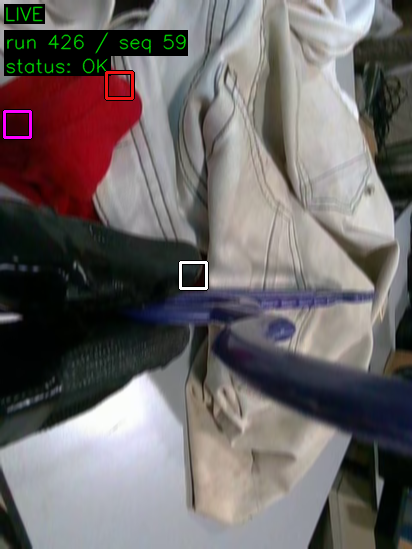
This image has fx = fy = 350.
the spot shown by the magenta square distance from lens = 5.0 inches
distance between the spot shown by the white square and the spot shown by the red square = 4.1 inches
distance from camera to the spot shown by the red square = 5.7 inches
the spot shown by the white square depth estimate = 3.3 inches
